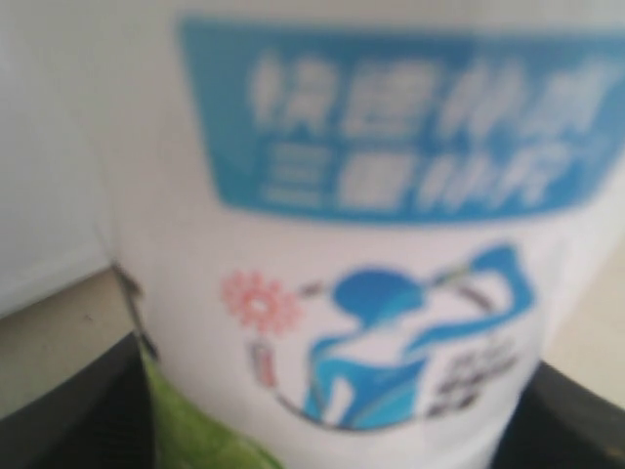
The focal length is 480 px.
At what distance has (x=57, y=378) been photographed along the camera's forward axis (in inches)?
5.71

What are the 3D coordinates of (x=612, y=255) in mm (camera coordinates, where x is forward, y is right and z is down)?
(282, 175, 23)

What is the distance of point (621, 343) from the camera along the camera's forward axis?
0.228m

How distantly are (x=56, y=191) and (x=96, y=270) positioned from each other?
45mm

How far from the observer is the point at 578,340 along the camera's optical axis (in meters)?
0.222

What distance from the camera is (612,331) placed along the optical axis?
23.3 centimetres

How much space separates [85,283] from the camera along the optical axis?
0.558 ft

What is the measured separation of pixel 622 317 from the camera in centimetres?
24.4

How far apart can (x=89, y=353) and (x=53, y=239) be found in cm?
5.0

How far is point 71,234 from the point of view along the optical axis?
0.183 metres

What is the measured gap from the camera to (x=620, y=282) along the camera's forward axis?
0.869 ft

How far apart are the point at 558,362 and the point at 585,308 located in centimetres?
4.7

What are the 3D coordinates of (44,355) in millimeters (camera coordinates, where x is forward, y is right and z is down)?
(149, -82, 42)

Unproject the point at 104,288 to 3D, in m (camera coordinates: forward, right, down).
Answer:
(0.171, -0.073, 0.026)

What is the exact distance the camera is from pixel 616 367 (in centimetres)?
21.5

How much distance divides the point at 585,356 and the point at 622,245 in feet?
0.347

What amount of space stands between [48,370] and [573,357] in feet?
0.675
